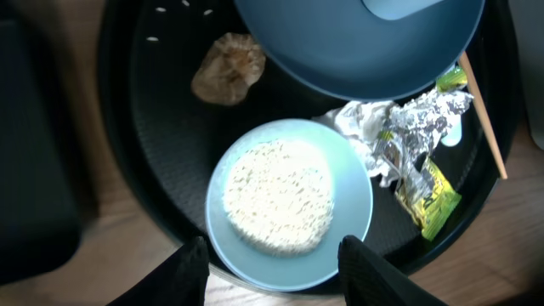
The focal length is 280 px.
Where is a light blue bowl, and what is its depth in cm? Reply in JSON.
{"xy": [276, 273], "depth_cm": 20.4}
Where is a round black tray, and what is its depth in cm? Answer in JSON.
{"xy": [172, 133], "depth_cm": 21.9}
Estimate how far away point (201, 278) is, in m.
0.09
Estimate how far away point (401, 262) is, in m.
0.25
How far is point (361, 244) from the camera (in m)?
0.08
